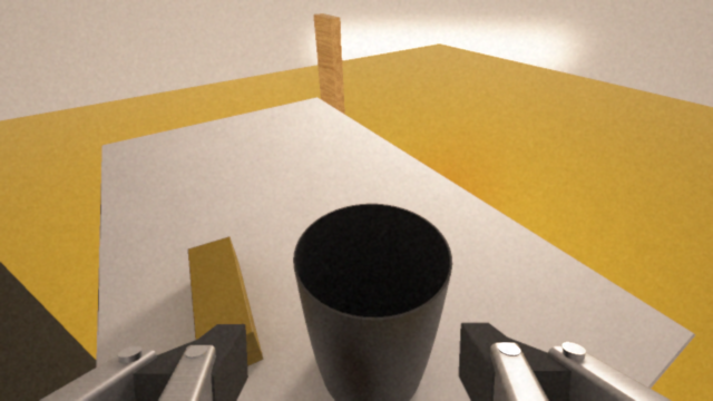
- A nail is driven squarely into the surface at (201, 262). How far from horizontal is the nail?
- 90°.
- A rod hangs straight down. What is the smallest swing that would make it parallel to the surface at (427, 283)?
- 1°.
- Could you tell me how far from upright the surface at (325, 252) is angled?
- 1°.
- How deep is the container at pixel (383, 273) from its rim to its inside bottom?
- 0.144 metres.
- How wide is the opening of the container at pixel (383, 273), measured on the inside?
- 0.106 metres.
